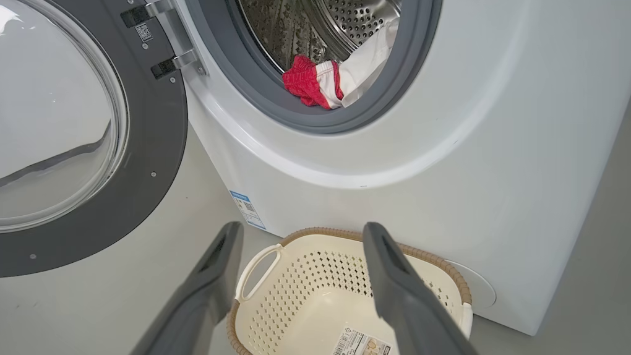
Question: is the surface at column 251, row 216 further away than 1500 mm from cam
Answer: No.

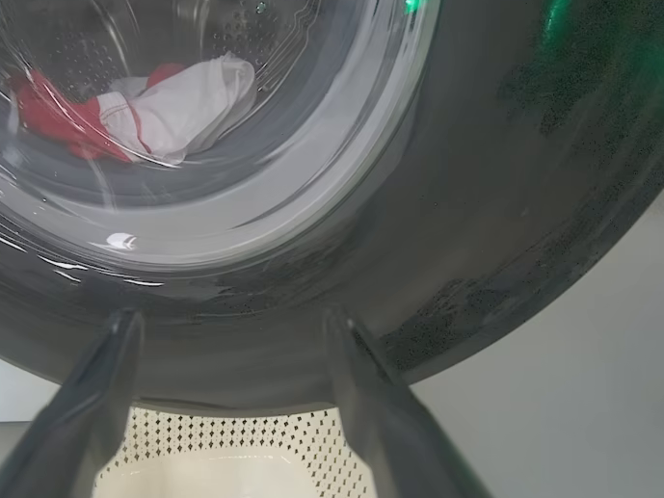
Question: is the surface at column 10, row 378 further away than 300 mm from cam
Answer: Yes.

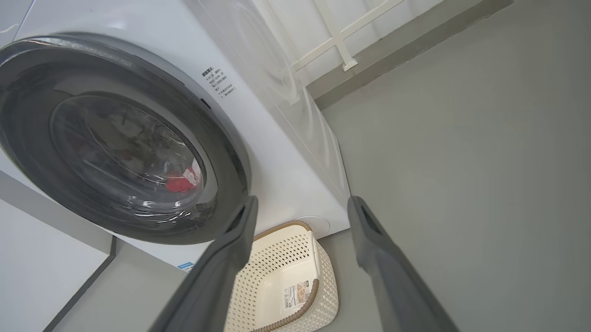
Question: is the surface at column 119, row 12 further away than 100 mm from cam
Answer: Yes.

